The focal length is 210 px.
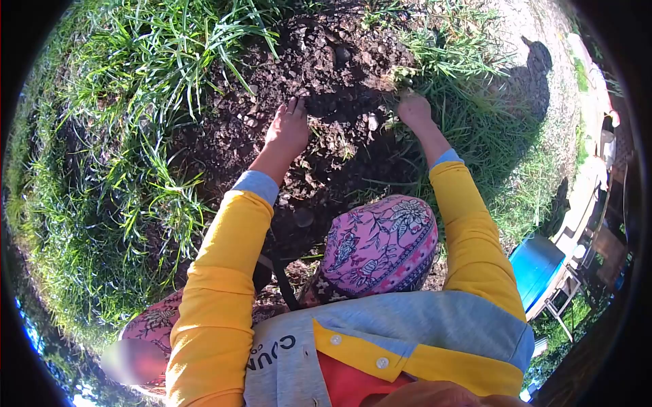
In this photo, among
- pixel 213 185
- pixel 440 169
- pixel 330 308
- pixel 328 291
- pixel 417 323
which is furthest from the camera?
pixel 213 185

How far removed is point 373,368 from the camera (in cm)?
14.4

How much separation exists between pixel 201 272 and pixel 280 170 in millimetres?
200

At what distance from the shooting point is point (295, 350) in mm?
161

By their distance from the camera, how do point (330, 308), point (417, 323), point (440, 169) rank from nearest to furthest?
point (417, 323) < point (330, 308) < point (440, 169)

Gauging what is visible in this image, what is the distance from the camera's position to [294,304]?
35.4 centimetres

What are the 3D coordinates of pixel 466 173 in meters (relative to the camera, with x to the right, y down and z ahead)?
(0.259, -0.056, 0.310)

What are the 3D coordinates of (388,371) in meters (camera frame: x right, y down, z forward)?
(0.060, 0.153, 0.138)

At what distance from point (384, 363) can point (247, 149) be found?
1.515 ft

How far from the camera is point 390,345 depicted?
15.5cm

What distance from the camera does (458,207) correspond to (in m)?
0.306

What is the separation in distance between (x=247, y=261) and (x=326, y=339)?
0.142 m

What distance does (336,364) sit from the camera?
153 millimetres

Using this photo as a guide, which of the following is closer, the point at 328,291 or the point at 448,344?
the point at 448,344

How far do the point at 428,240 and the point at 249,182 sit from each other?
25.2 cm

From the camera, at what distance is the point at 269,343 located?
17.8 cm

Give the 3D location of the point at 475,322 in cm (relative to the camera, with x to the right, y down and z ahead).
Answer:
(15.3, 11.9, 14.1)

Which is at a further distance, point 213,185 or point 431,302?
point 213,185

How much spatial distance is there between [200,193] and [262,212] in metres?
0.279

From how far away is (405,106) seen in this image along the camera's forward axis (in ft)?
1.281

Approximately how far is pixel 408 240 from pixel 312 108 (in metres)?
0.350

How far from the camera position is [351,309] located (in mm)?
216

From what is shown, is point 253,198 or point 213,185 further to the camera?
point 213,185
